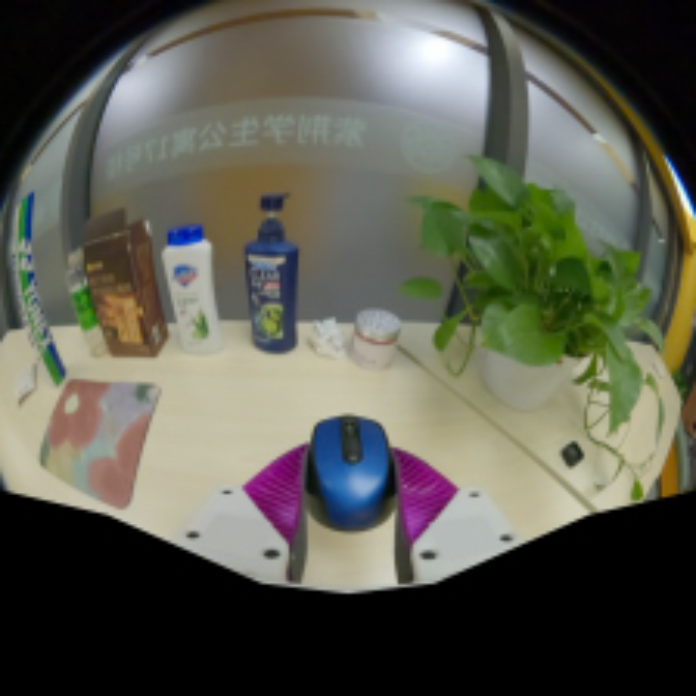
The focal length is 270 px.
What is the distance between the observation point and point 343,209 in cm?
48.1

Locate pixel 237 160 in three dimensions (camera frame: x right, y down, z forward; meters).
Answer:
(-0.208, -0.352, 0.388)

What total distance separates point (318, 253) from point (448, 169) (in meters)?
0.331

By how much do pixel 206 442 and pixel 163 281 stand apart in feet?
1.423

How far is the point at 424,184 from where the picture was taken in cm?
46.2

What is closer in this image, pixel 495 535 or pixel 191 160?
pixel 495 535

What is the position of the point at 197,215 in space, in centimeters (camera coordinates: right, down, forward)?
(-30.5, -26.5, 43.9)

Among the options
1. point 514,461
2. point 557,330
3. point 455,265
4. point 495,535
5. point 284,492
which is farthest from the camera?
point 455,265

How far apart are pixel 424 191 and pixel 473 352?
340mm

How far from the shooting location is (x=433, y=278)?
1.964ft

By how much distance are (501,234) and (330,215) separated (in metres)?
0.335

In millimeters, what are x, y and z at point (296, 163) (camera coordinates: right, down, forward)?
(-96, -341, 414)

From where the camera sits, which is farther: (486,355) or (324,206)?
(324,206)

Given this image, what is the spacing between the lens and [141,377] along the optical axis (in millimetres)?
338

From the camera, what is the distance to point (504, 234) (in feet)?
0.848

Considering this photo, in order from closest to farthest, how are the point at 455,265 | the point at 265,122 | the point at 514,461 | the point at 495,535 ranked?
1. the point at 495,535
2. the point at 514,461
3. the point at 265,122
4. the point at 455,265

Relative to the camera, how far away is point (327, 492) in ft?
0.348

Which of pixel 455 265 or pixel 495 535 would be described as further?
pixel 455 265

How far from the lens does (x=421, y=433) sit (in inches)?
12.98

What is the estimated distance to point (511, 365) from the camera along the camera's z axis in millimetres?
349

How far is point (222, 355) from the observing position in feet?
1.333

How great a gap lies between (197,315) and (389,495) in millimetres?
367

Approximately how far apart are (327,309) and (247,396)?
1.047 ft
